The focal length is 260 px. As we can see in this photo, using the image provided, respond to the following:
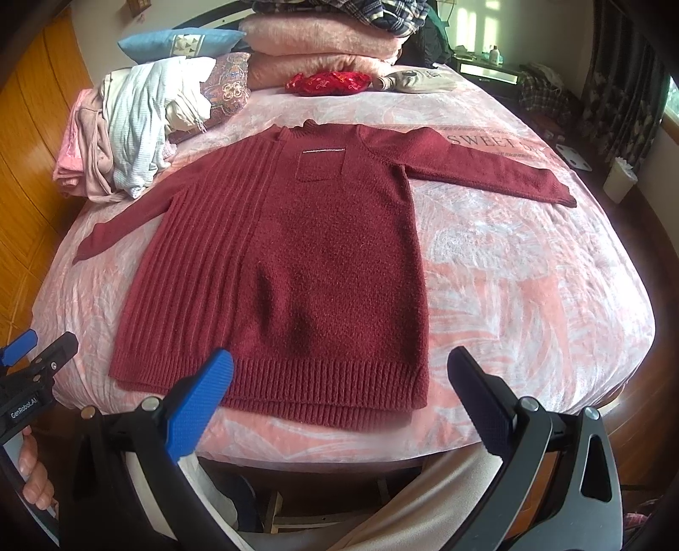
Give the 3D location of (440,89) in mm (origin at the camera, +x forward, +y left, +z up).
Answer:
(655, -332, 634)

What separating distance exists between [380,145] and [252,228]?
293 mm

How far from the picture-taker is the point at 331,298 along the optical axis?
0.31 metres

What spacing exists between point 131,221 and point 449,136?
77.5 cm

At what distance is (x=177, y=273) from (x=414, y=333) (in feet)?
1.18

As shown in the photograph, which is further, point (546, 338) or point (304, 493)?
point (304, 493)

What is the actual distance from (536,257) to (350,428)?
1.150 ft

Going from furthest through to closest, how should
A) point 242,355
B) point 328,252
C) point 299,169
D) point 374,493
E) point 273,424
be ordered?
point 374,493, point 299,169, point 328,252, point 242,355, point 273,424

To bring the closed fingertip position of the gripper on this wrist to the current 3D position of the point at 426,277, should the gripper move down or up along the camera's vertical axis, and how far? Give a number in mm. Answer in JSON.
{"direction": "up", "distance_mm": 38}

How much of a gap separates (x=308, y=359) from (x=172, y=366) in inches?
7.51

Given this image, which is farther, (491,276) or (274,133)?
(274,133)

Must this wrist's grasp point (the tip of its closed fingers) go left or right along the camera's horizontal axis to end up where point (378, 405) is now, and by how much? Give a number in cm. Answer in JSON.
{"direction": "right", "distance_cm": 3.6}

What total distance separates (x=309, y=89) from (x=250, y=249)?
0.69 meters

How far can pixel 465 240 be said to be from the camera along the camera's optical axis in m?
0.34

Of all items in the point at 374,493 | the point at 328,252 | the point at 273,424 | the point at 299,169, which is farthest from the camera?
the point at 374,493

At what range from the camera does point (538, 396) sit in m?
0.21

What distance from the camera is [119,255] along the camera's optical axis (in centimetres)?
41.3

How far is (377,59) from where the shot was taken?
68.8 centimetres

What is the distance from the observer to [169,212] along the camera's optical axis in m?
0.43

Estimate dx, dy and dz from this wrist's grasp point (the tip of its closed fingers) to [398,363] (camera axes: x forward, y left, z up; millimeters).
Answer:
(127, -58, -52)

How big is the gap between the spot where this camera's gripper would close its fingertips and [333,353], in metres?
0.15

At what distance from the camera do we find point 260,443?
23.5 centimetres

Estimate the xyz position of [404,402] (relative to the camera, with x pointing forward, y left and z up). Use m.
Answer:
(0.230, -0.062, -0.121)

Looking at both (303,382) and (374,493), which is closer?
(303,382)

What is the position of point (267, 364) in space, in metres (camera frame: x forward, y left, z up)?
(0.278, 0.084, -0.098)

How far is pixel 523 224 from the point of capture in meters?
0.35

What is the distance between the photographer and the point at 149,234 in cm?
43.0
